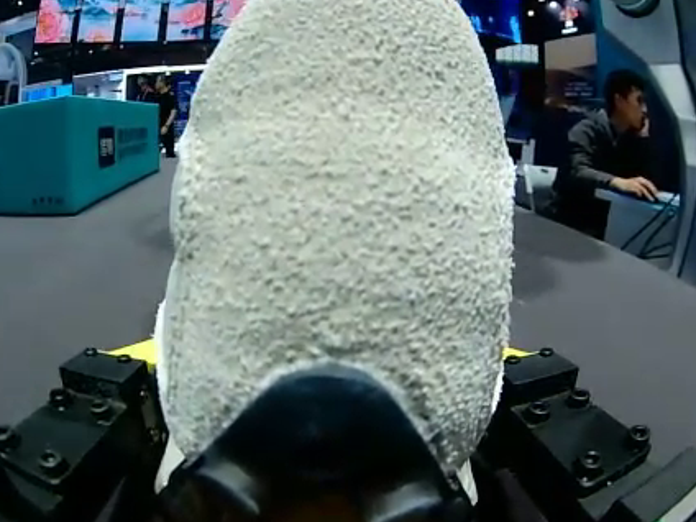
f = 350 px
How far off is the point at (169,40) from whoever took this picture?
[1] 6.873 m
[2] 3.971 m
2
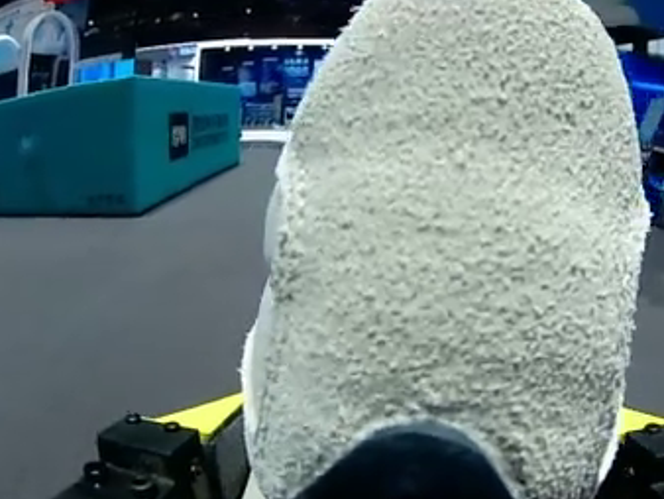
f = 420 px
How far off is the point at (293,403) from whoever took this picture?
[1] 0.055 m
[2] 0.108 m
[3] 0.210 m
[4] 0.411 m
1
